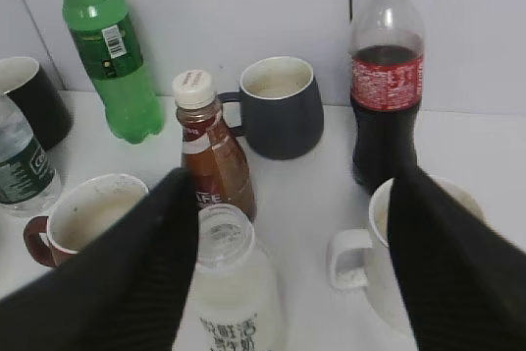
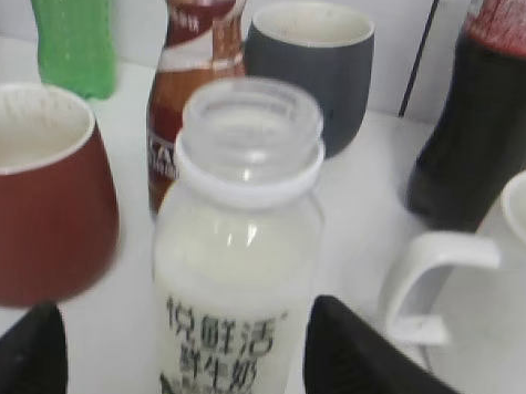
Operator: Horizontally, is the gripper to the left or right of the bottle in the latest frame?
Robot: Left.
